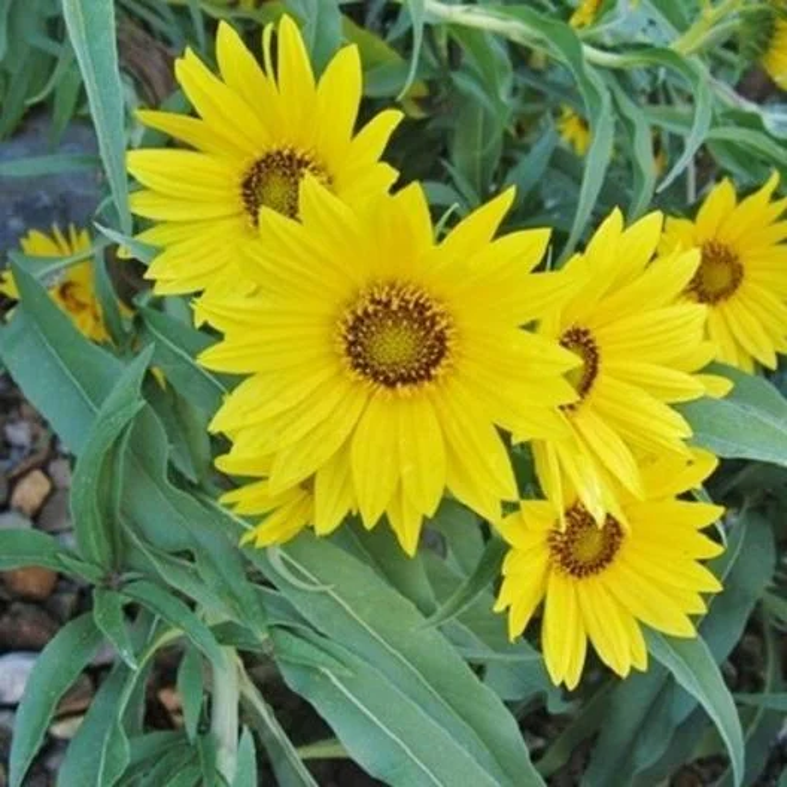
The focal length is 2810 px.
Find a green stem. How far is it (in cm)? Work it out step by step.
Position in the image: (225, 713)
Endpoints: (225, 647), (227, 783)
Size in the image = sqrt((227 - 225)**2 + (783 - 647)**2) = 136 px
True size ~ 3.0 cm
Distance from the camera = focal length * true size / size in the image = 2810 * 3.0 / 136 = 62.0 cm
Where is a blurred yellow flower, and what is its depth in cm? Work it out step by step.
Position in the image: (611, 571)
Endpoints: (510, 628), (722, 509)
Size in the image = sqrt((722 - 510)**2 + (628 - 509)**2) = 243 px
True size ~ 5.3 cm
Distance from the camera = focal length * true size / size in the image = 2810 * 5.3 / 243 = 61.3 cm
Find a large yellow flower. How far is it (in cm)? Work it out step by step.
Position in the image: (389, 359)
Endpoints: (216, 416), (562, 297)
Size in the image = sqrt((562 - 216)**2 + (416 - 297)**2) = 366 px
True size ~ 7.2 cm
Distance from the camera = focal length * true size / size in the image = 2810 * 7.2 / 366 = 55.3 cm
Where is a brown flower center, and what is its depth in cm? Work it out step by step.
Position in the image: (397, 336)
Endpoints: (339, 325), (450, 345)
Size in the image = sqrt((450 - 339)**2 + (345 - 325)**2) = 113 px
True size ~ 2.3 cm
Distance from the camera = focal length * true size / size in the image = 2810 * 2.3 / 113 = 57.2 cm
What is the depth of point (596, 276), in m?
0.57
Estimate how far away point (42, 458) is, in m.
0.87
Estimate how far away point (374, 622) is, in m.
0.61
